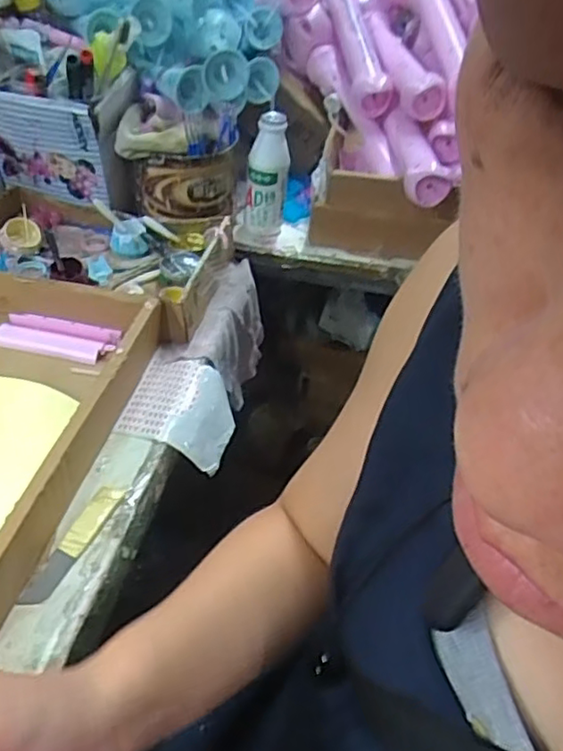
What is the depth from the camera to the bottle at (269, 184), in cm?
78.7
